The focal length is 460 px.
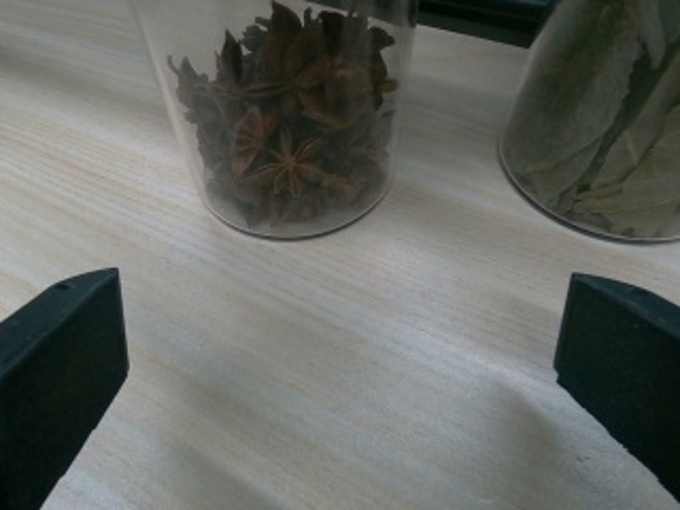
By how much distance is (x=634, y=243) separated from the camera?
13.4 cm

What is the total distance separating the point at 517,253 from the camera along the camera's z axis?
0.13 metres

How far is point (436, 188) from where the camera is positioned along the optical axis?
5.73 inches

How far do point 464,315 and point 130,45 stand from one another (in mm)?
176

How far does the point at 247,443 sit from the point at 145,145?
10.8 cm

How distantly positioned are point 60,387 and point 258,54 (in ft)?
0.23

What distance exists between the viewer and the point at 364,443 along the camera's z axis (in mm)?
103

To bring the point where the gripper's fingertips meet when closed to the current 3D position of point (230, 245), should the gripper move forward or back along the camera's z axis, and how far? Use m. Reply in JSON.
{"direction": "forward", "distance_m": 0.020}

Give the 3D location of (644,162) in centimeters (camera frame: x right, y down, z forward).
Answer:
(7.1, -2.2, 11.4)

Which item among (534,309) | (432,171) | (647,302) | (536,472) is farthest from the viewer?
(432,171)

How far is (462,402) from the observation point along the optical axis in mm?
108

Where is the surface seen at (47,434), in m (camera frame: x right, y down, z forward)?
(-0.039, 0.024, 0.058)

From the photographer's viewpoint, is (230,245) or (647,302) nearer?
(647,302)

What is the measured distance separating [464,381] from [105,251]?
10.5cm

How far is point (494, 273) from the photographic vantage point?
0.421 feet

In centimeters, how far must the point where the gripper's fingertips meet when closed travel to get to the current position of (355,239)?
2.5

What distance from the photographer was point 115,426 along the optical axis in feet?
0.34

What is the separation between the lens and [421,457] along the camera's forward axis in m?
0.10

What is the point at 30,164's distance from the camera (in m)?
0.15

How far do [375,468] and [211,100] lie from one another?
88 mm

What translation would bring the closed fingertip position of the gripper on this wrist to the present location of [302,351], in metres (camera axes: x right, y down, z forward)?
(-0.008, 0.018, 0.002)

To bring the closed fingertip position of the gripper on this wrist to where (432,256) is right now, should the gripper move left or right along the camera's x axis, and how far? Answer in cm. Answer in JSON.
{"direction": "right", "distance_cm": 2.7}

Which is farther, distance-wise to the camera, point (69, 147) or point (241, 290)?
point (69, 147)

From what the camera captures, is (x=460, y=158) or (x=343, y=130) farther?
(x=460, y=158)

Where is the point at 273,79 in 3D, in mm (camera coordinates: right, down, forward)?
(-14, -37, 95)

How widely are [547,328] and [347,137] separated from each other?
6.8 cm

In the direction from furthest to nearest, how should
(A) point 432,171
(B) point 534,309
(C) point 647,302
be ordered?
(A) point 432,171
(B) point 534,309
(C) point 647,302
